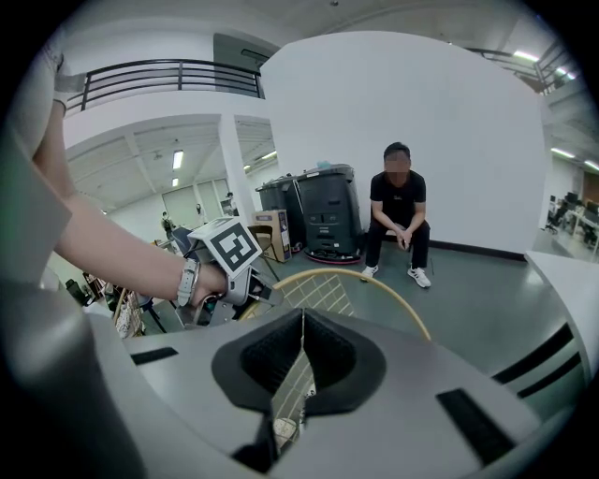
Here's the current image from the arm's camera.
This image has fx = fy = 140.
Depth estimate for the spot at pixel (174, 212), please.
It's roughly 371 centimeters from the lens.
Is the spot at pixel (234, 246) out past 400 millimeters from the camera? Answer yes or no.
No
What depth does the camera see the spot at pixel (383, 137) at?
Its depth is about 137 centimeters.
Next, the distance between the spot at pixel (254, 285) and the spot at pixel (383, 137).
Straight line: 205 centimeters.
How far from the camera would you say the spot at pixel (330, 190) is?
That's 132 centimeters.
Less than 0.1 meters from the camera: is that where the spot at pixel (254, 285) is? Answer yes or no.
No
